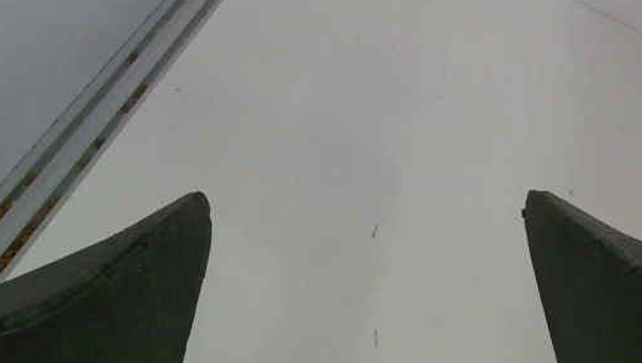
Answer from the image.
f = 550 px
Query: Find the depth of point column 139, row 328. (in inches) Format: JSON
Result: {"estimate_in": 4.3}
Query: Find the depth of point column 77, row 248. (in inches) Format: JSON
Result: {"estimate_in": 16.3}
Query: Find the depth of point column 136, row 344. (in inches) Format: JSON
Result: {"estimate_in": 4.2}
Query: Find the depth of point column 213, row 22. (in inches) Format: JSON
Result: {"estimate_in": 20.7}
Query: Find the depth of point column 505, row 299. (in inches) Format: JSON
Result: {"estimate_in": 18.0}
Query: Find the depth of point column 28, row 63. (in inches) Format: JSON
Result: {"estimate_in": 16.7}
